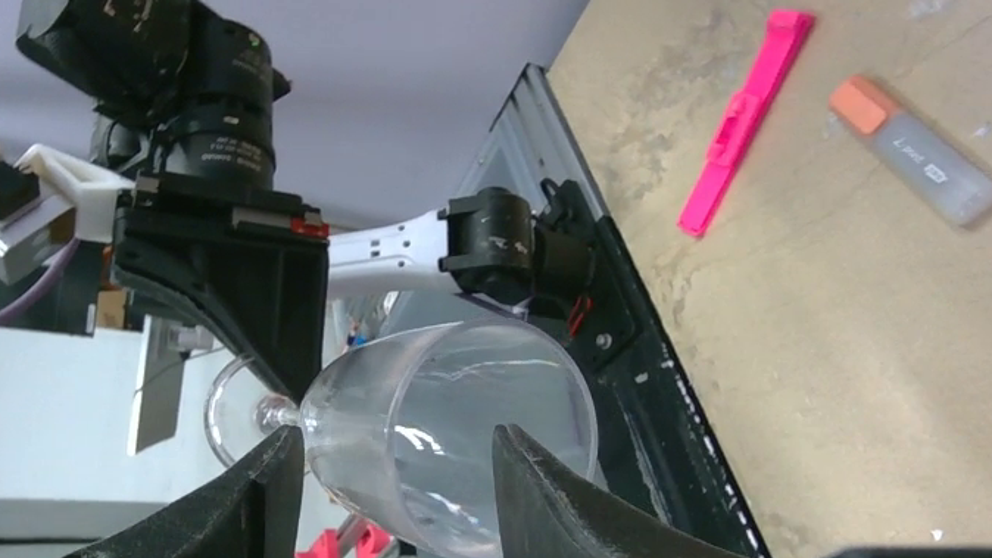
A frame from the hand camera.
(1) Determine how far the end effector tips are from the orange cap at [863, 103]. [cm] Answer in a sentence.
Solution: The gap is 38.6 centimetres.
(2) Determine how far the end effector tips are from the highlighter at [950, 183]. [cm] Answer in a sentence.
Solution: The gap is 35.5 centimetres.
